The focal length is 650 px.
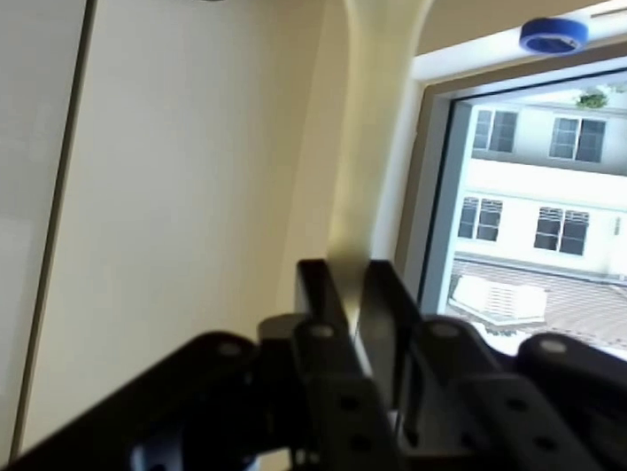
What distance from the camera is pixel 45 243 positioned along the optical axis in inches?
54.80

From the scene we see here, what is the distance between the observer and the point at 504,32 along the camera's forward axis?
3.872 feet

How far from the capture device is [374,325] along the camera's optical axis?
15.7cm

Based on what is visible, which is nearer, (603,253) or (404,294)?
(404,294)

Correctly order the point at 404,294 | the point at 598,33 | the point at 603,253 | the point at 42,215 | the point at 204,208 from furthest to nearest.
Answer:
the point at 603,253 > the point at 204,208 > the point at 42,215 > the point at 598,33 > the point at 404,294

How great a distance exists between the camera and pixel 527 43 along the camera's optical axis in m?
1.150

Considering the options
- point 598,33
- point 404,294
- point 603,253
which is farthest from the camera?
point 603,253

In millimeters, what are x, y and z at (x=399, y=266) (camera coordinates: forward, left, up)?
(1490, -188, -69)

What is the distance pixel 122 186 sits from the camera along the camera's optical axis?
147.5cm

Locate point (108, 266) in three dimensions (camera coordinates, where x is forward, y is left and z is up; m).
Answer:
(1.462, 0.476, -0.073)

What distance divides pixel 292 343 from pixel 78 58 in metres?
1.461

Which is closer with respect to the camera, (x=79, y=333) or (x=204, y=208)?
(x=79, y=333)

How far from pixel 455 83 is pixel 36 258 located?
1018 mm

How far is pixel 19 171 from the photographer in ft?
4.467

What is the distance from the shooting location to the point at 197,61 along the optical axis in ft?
5.114

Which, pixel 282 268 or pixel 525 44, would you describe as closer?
pixel 525 44

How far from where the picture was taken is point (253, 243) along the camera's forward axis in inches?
64.41

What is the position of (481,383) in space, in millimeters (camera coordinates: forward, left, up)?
(107, -26, -23)

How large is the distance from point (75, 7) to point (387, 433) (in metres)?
1.531

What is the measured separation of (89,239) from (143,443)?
1433mm

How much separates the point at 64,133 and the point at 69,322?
0.430 metres

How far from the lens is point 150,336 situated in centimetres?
151.4

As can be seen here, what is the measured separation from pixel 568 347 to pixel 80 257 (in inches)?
56.21
